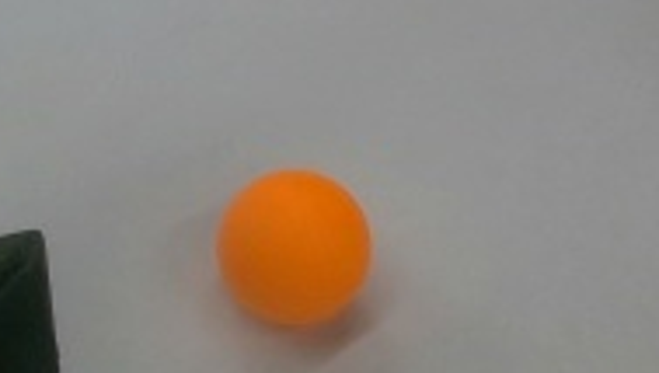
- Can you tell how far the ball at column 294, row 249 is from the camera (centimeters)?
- around 18.1 centimeters
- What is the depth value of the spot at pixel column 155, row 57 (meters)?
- around 0.269 meters
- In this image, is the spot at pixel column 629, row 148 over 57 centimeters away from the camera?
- no
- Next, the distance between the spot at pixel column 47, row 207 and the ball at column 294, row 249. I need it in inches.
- around 3.3 inches
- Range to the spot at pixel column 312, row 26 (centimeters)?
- around 29.5 centimeters
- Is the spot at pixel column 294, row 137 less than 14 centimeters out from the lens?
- no
